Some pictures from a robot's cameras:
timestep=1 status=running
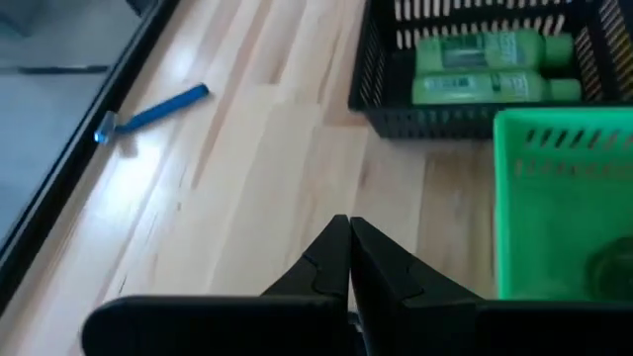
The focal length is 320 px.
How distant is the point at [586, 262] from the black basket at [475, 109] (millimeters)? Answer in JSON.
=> {"estimate_mm": 99}
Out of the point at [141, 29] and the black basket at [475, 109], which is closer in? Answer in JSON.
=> {"estimate": "black basket at [475, 109]"}
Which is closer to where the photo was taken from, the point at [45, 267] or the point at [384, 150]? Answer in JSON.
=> {"estimate": "point at [384, 150]"}
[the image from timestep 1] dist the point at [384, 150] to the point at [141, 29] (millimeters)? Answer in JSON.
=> {"estimate_mm": 336}
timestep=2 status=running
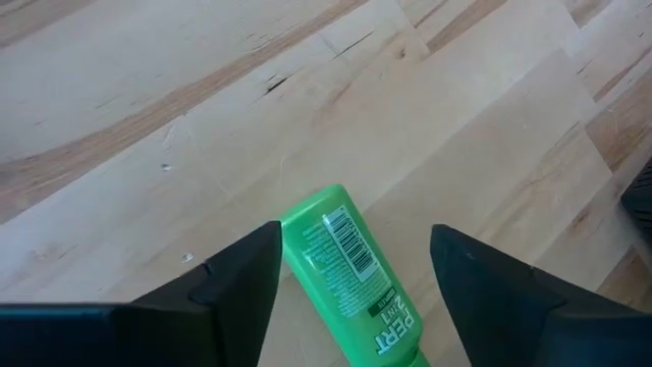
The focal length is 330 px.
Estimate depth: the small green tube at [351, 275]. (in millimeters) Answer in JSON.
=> {"estimate_mm": 136}
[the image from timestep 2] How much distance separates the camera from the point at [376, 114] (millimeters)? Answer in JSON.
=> {"estimate_mm": 173}
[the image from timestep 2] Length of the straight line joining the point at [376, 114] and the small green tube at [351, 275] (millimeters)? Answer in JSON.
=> {"estimate_mm": 84}
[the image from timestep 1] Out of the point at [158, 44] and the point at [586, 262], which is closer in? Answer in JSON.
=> {"estimate": "point at [586, 262]"}
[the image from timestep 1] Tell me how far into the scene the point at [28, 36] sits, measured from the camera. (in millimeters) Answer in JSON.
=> {"estimate_mm": 2557}
